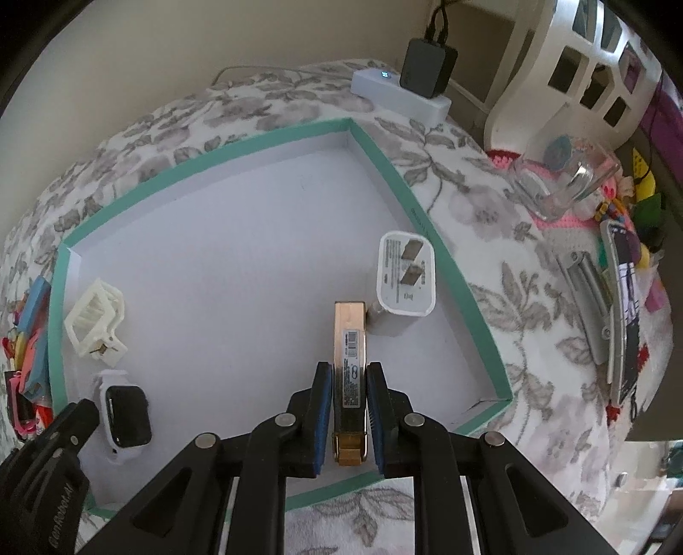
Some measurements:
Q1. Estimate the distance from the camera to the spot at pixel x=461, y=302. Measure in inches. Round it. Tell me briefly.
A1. About 5 inches from the camera.

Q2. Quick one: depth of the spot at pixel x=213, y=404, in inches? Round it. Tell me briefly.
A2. Approximately 5 inches.

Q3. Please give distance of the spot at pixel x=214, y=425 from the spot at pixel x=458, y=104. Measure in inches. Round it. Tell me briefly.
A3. Close to 19 inches.

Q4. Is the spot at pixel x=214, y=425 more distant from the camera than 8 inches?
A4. no

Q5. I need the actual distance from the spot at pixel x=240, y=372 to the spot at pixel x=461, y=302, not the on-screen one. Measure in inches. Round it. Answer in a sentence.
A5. It's about 5 inches.

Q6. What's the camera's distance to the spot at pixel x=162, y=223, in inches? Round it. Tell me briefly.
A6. Maybe 7 inches.

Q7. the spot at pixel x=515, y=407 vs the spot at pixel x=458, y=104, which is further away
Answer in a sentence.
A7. That's the spot at pixel x=458, y=104.

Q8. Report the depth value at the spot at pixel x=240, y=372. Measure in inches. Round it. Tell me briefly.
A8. 5 inches from the camera.

